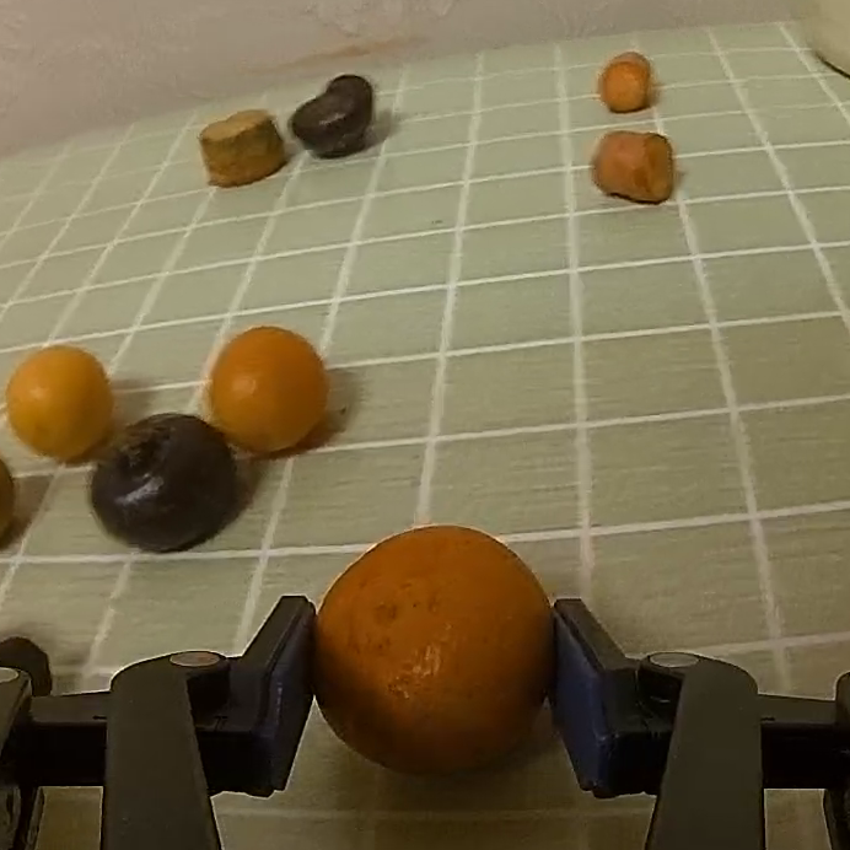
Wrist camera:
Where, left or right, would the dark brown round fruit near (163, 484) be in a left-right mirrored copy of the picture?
right
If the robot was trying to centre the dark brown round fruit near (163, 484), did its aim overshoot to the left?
no
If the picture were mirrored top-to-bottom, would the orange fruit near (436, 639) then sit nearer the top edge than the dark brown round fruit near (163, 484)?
yes
